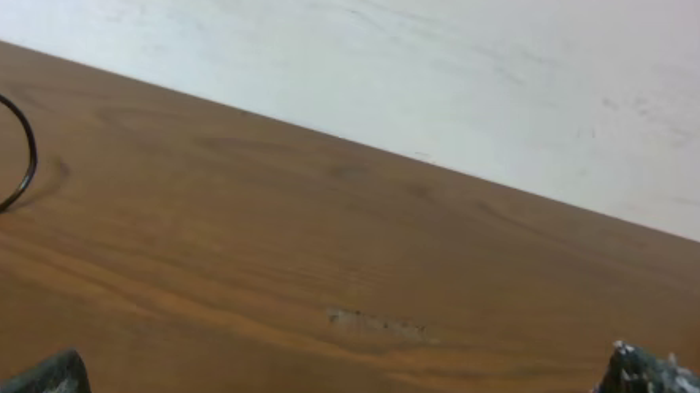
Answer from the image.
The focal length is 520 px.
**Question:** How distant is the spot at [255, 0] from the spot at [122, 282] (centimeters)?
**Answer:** Straight line: 33.8 centimeters.

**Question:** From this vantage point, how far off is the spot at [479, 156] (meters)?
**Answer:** Depth: 0.594 meters.

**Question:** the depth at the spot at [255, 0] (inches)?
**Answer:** Roughly 21.0 inches from the viewpoint.

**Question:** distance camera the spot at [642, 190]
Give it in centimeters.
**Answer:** The depth is 60.1 centimeters.

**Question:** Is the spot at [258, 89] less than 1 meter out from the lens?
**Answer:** yes

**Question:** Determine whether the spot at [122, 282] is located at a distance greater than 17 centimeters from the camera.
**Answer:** yes

